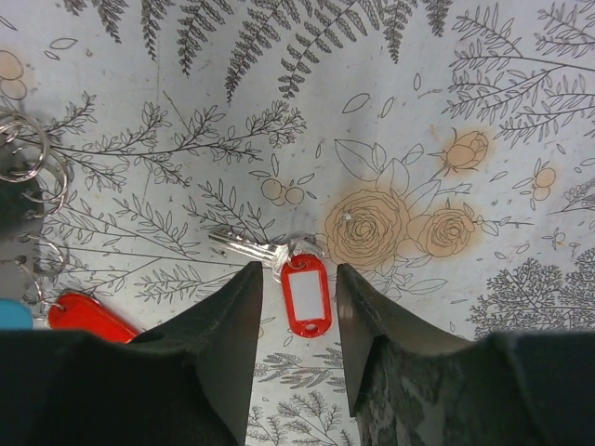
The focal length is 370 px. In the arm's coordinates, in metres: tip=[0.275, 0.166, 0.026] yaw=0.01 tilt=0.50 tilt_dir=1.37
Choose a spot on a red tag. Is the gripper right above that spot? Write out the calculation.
Red tag: pixel (304, 281)
Going straight down, the gripper lands at: (294, 249)
Gap right in the picture ≈ 0.004 m
Gap up in the picture ≈ -0.015 m
Picture right, in the arm's axes = (cos(yaw), sin(yaw)) = (cos(0.01), sin(0.01)) = (1.000, 0.010)
Picture up, in the arm's axes = (-sin(yaw), cos(yaw)) = (-0.010, 1.000)
Move = gap right × picture right + gap up × picture up = 0.004 × (1.000, 0.010) + (-0.015) × (-0.010, 1.000) = (0.004, -0.015) m
Target = tip + move = (0.275, 0.166) + (0.004, -0.015) = (0.279, 0.151) m
Distance to move = √(0.004² + (-0.015)²) = 0.016 m
Lined up (within 0.02 m)? 0.016 < 0.02, so yes
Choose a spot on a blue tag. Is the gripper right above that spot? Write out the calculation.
Blue tag: pixel (15, 315)
Going straight down, the gripper lands at: (294, 249)
Gap right in the picture ≈ -0.117 m
Gap up in the picture ≈ -0.015 m
Picture right, in the arm's axes = (cos(yaw), sin(yaw)) = (cos(0.01), sin(0.01)) = (1.000, 0.010)
Picture up, in the arm's axes = (-sin(yaw), cos(yaw)) = (-0.010, 1.000)
Move = gap right × picture right + gap up × picture up = -0.117 × (1.000, 0.010) + (-0.015) × (-0.010, 1.000) = (-0.117, -0.016) m
Target = tip + move = (0.275, 0.166) + (-0.117, -0.016) = (0.158, 0.150) m
Distance to move = √((-0.117)² + (-0.016)²) = 0.118 m
Lined up (within 0.02 m)? 0.118 ≥ 0.02, so no
